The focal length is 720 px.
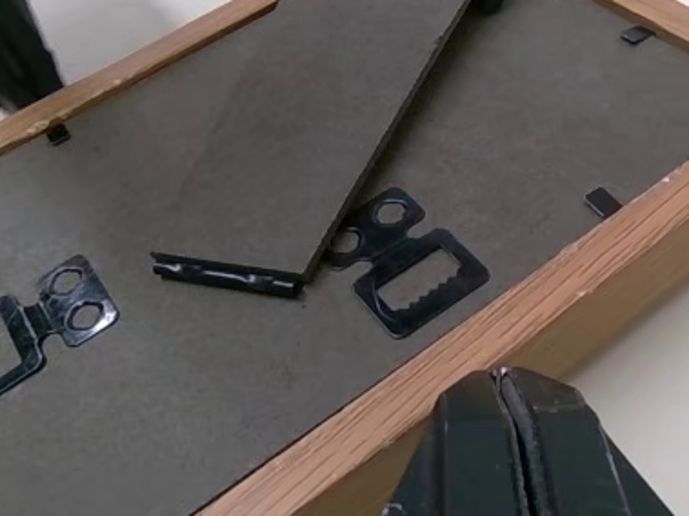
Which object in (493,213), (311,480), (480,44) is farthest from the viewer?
(480,44)

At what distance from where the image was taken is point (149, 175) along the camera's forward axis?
0.507 feet

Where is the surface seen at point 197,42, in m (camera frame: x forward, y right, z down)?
(0.179, -0.034, -0.051)

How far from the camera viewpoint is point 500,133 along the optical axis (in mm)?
140

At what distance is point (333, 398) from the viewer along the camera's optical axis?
11.0 centimetres

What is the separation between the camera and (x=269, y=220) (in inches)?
5.19

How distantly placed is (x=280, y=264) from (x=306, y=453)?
0.115 ft

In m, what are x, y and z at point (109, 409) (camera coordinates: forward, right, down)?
(0.118, -0.037, 0.025)

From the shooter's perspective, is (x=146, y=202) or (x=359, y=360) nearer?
(x=359, y=360)

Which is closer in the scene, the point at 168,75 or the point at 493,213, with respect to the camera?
the point at 493,213

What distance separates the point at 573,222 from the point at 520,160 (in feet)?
0.059

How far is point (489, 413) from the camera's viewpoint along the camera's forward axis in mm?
77

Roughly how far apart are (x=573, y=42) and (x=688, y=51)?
0.077 feet

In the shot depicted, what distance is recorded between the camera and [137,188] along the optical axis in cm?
15.3

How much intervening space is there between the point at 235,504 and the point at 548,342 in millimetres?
54

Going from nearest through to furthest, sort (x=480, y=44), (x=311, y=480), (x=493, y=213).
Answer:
(x=311, y=480), (x=493, y=213), (x=480, y=44)

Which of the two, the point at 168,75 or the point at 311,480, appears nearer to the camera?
the point at 311,480

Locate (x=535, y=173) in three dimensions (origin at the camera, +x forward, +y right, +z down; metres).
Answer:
(0.131, 0.035, -0.016)

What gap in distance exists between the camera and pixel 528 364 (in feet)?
0.372

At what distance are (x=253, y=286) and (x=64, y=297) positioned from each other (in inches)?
1.48

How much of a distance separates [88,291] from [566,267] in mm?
86

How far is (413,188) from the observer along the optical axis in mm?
135

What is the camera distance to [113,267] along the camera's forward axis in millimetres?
139
